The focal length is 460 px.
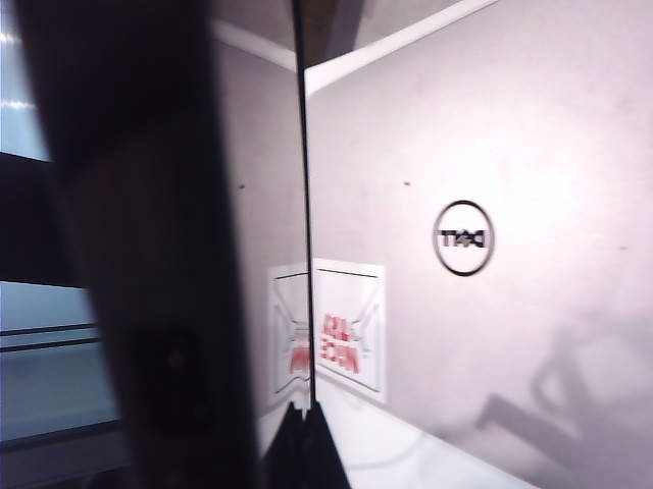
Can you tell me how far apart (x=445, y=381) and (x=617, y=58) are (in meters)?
0.173

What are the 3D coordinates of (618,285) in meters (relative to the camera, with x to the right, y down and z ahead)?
(0.110, 0.016, 0.179)

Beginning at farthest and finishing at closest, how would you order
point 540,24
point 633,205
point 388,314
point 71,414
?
point 71,414, point 388,314, point 540,24, point 633,205

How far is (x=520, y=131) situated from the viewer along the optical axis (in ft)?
0.699

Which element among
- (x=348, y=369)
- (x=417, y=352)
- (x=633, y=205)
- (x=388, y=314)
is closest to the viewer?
(x=633, y=205)

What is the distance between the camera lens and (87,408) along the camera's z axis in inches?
75.10

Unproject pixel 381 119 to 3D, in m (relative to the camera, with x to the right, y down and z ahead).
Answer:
(0.031, -0.079, 0.295)

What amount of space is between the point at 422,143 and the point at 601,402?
0.155 metres

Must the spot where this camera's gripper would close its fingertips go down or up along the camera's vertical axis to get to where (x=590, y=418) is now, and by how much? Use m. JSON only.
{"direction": "down", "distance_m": 0.035}

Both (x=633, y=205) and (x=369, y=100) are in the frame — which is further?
(x=369, y=100)

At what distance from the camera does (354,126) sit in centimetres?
32.0

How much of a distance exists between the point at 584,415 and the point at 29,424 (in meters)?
2.146

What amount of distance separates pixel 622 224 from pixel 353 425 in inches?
10.14

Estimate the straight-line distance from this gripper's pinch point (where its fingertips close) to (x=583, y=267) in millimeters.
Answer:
149

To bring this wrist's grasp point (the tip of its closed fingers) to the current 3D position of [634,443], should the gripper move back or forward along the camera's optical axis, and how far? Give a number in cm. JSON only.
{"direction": "forward", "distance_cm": 8.1}

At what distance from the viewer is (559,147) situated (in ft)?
0.648

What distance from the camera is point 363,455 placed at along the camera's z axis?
35.3 centimetres

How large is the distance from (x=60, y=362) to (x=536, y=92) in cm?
239.7

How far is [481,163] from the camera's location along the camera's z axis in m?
0.232

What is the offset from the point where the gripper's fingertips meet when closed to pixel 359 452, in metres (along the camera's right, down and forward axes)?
(0.030, 0.124, 0.262)

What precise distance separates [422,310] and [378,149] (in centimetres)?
10.7

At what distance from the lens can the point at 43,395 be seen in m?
1.917

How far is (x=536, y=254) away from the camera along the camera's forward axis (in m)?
0.208

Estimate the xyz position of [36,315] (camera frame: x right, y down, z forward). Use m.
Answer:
(-1.362, 0.333, 2.143)

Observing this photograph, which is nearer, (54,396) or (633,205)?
(633,205)

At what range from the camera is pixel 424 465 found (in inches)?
11.67

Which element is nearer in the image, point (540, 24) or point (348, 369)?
point (540, 24)
